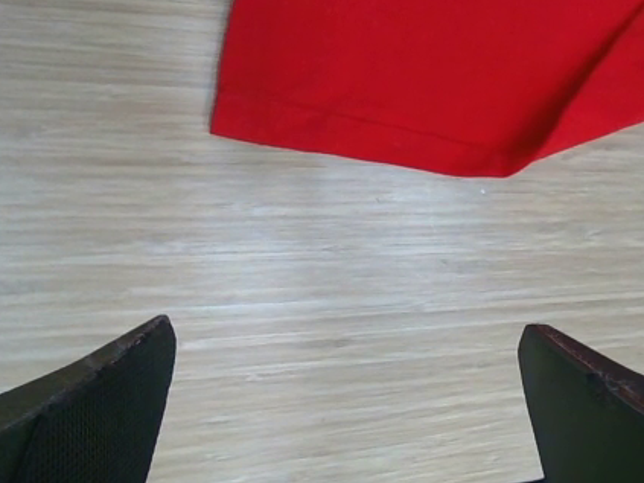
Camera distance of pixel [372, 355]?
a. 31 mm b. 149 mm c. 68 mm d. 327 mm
d
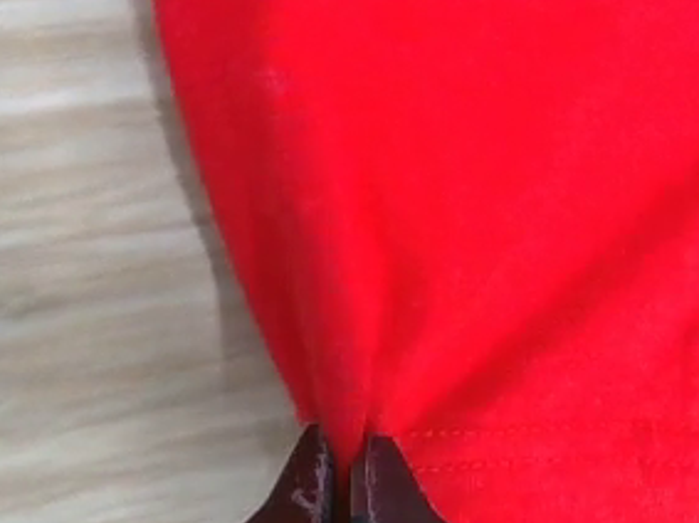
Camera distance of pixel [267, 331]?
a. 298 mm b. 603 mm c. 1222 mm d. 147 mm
d
